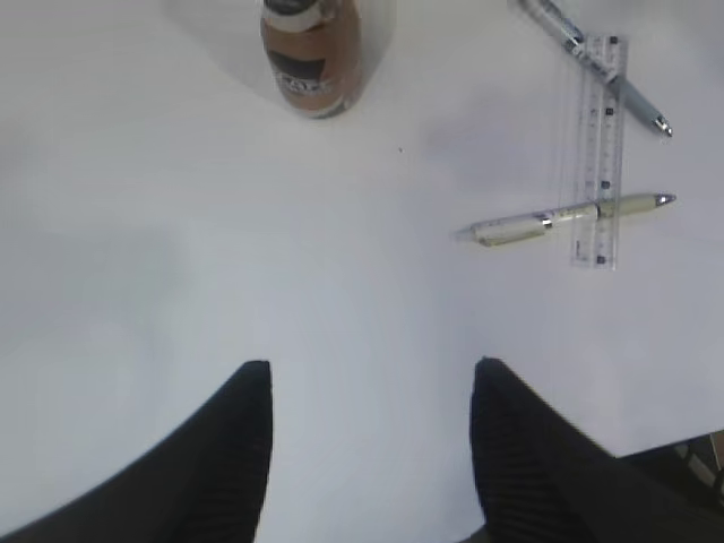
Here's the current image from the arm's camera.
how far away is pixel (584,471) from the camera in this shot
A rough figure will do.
It's roughly 8 cm from the lens.
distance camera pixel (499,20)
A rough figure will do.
40 cm from the camera.
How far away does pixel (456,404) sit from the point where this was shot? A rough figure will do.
Roughly 37 cm from the viewpoint.
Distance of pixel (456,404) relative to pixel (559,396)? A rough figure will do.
7 cm
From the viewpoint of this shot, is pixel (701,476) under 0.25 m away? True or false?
false
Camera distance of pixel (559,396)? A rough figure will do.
Roughly 37 cm.
